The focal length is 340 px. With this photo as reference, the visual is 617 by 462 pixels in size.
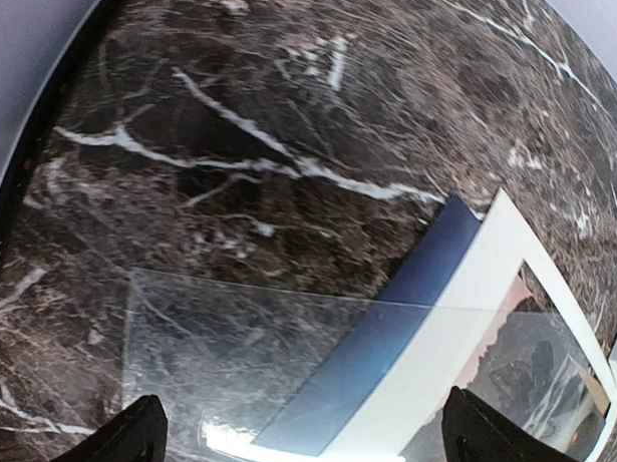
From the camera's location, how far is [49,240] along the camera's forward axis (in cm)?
14.0

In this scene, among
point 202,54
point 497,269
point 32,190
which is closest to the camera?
point 32,190

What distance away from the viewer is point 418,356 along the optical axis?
0.19m

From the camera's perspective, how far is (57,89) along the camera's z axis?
14.2 cm

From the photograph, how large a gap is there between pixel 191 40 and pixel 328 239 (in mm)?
134

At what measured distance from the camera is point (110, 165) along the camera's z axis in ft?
0.49

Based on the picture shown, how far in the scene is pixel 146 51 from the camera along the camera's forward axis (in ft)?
0.51

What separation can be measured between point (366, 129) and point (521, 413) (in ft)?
0.84

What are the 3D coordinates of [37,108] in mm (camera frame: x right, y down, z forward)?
(-146, -67, 138)

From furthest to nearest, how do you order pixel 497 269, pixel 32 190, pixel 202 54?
pixel 497 269 > pixel 202 54 > pixel 32 190

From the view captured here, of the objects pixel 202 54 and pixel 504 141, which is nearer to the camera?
pixel 202 54

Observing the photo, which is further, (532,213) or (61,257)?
(532,213)

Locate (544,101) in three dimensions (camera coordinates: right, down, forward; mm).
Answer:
(211, -115, 243)

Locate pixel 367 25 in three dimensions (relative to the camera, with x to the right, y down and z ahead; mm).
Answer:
(39, -133, 194)

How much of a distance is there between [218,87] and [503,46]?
0.24 m

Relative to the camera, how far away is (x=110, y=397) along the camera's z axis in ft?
0.48

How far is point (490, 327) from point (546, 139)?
0.17m

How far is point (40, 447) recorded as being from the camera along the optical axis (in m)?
0.13

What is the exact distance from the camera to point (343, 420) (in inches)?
7.04

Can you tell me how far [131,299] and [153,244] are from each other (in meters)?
0.03

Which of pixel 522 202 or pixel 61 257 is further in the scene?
pixel 522 202

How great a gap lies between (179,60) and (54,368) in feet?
0.59

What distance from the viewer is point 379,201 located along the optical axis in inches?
7.48
